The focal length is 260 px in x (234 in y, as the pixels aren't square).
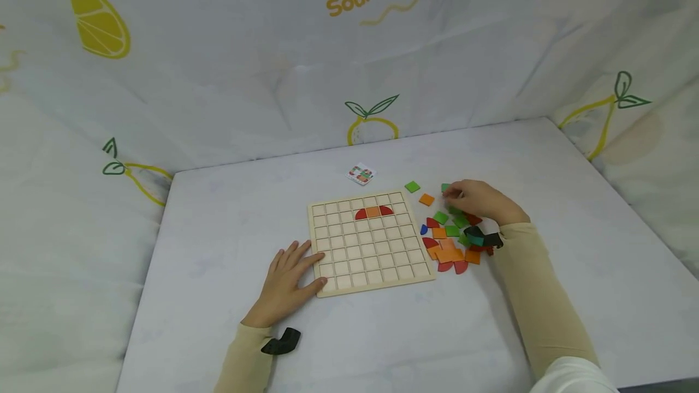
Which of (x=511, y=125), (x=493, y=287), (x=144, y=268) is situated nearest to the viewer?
(x=493, y=287)

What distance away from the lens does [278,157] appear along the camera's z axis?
66.0cm

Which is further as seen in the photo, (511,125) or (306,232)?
(511,125)

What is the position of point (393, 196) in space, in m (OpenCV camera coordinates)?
(0.116, 0.001, 0.573)

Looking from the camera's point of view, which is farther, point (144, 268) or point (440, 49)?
point (144, 268)

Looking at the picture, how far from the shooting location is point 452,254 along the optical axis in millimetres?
492

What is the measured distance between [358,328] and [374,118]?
0.468 metres

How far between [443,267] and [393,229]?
121 mm

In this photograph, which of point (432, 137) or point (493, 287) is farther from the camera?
point (432, 137)

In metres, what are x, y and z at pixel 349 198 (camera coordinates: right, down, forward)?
(0.016, 0.005, 0.579)

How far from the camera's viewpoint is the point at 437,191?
22.36 inches

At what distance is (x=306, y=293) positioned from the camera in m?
0.458

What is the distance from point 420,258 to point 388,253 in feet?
0.202

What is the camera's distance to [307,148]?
25.67 inches

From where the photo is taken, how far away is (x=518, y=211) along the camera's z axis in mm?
404

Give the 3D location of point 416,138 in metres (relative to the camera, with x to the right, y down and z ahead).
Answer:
(0.194, -0.169, 0.671)

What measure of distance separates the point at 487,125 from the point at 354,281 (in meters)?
0.559

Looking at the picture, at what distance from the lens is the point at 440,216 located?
1.755ft

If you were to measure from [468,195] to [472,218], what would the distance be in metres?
0.097

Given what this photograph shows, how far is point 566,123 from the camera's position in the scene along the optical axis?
0.613m

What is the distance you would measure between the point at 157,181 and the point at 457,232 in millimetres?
708

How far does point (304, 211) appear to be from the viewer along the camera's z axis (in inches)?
22.49

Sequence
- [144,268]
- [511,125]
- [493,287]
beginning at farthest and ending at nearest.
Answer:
1. [511,125]
2. [144,268]
3. [493,287]
